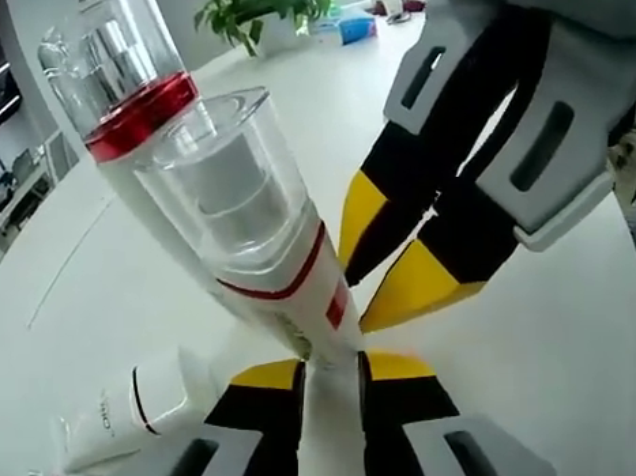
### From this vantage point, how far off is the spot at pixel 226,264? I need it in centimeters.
7

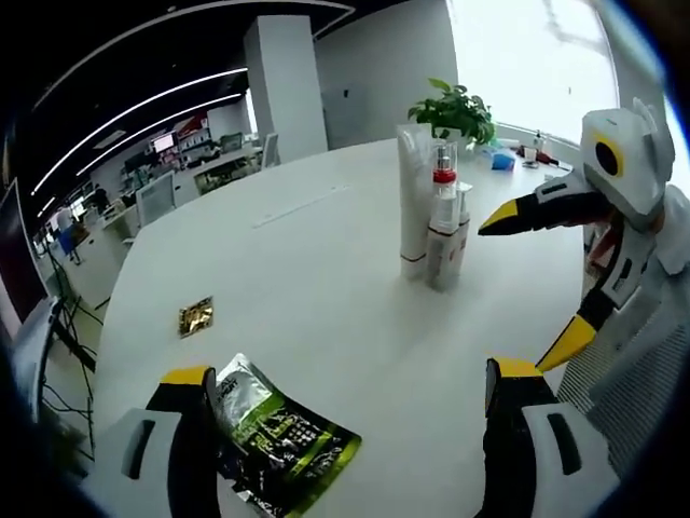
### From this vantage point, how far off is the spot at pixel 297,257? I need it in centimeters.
36

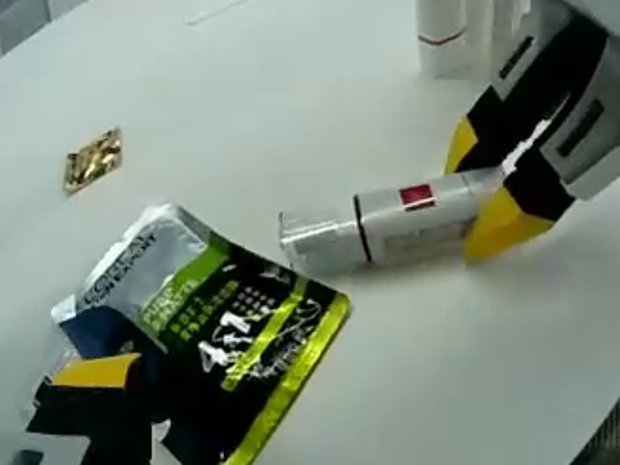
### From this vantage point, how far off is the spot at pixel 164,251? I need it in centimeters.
24

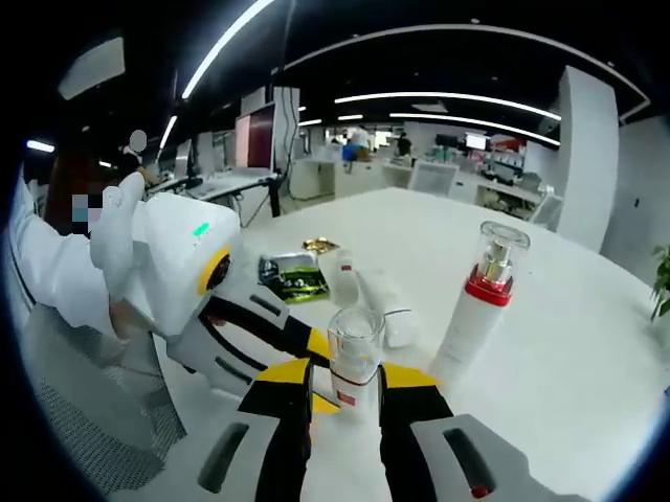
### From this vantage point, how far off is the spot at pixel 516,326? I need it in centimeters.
25

